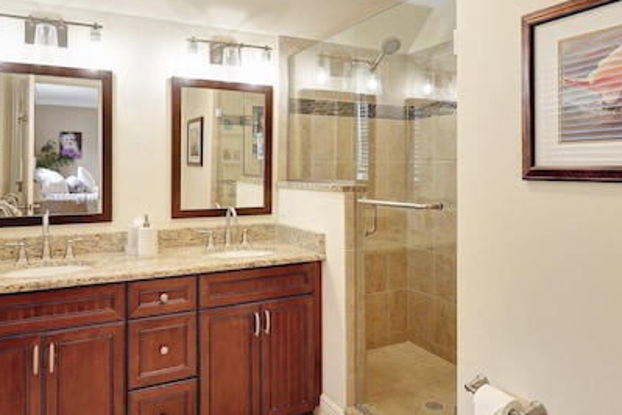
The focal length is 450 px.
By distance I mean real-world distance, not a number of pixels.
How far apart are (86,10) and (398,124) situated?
74.9 inches

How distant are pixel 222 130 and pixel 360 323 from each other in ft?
4.65

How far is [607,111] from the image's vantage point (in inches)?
45.0

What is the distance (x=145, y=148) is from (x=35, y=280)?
39.4 inches

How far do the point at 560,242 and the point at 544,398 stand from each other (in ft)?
1.49

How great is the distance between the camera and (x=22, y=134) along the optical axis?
7.60 ft

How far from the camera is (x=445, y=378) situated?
2.62m

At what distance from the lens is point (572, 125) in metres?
1.22

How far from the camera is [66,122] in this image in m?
2.39

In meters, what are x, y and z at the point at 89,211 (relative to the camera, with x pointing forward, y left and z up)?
(2.50, 1.26, -0.02)

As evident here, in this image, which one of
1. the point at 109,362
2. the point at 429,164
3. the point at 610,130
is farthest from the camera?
the point at 429,164

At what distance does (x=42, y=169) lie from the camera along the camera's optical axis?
237cm

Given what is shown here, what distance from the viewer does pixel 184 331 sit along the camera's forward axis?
7.26 feet

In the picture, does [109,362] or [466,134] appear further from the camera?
[109,362]

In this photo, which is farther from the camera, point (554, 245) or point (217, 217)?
point (217, 217)

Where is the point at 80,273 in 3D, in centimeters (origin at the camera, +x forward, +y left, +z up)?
(205, 106, -30)

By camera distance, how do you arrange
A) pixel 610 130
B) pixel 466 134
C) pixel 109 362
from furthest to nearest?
pixel 109 362, pixel 466 134, pixel 610 130

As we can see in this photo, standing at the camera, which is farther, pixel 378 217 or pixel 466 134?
pixel 378 217

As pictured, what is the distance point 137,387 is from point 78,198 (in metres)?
1.06

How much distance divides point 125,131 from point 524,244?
2.14m

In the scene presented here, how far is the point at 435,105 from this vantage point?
8.02 ft

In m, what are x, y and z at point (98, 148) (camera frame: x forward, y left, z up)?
(2.47, 1.20, 0.34)

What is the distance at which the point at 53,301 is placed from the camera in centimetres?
192
